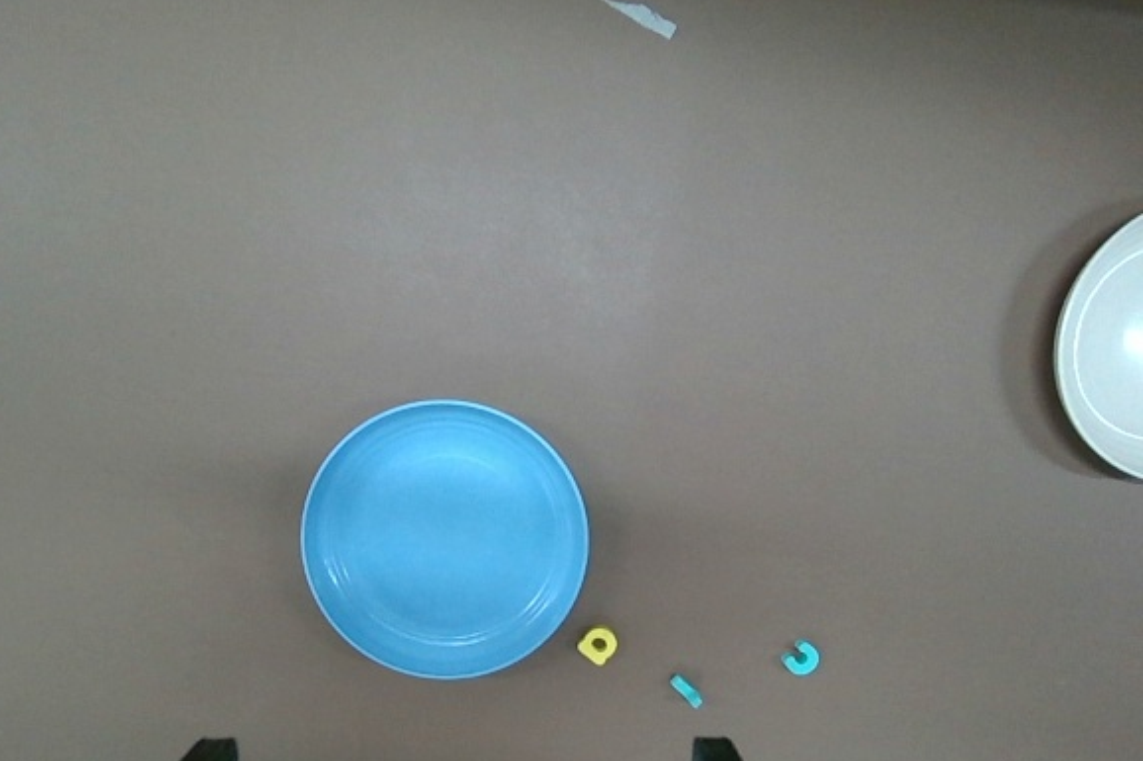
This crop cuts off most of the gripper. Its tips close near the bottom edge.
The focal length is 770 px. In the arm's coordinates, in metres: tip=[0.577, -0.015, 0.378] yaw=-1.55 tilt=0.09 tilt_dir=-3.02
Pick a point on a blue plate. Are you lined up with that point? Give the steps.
Blue plate: at (441, 530)
Going straight down, the gripper lands at: (496, 456)
Error right in the picture ≈ -0.041 m
Error up in the picture ≈ -0.052 m
Picture right, in the arm's axes = (cos(yaw), sin(yaw)) = (cos(-1.55), sin(-1.55)) = (0.021, -1.000)
Picture up, in the arm's axes = (-sin(yaw), cos(yaw)) = (1.000, 0.021)
Move = error right * picture right + error up * picture up = -0.041 * (0.021, -1.000) + (-0.052) * (1.000, 0.021) = (-0.053, 0.040) m
Target = tip + move = (0.577, -0.015) + (-0.053, 0.040) = (0.524, 0.025) m
Length of the move = sqrt((-0.053)^2 + 0.040^2) = 0.066 m
Lined up (within 0.02 m)? 0.066 >= 0.02, so no
